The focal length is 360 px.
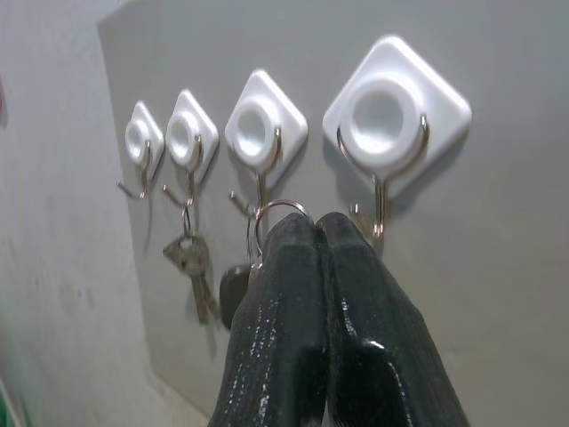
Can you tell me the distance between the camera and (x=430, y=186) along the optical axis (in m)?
0.118

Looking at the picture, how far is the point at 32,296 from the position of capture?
0.634m

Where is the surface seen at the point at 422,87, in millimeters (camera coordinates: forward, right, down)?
(110, 43, -38)

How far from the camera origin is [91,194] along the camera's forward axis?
0.347 metres

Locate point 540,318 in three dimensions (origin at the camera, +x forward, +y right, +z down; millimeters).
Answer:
(103, 74, 32)

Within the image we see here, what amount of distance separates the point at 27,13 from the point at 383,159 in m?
0.451

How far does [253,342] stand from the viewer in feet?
0.193

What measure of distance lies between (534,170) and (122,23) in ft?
0.841

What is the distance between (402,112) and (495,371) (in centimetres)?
8.8

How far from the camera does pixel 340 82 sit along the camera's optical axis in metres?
0.134

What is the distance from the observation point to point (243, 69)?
169 millimetres

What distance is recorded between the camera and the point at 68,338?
0.512m

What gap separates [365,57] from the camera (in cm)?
12.3

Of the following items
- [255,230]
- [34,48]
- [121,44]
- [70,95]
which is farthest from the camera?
[34,48]

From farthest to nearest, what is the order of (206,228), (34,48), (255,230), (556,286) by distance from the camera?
(34,48), (206,228), (255,230), (556,286)

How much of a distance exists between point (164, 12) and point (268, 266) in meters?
0.194

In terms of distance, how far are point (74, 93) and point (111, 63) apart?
0.311 ft

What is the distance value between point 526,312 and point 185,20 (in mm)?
202

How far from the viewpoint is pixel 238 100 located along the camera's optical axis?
0.170 m

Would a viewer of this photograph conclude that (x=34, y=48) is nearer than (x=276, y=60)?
No

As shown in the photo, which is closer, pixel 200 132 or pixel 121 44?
pixel 200 132

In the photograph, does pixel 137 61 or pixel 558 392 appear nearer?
pixel 558 392

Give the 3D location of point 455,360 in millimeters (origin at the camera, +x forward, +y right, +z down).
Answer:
(122, 59, 52)
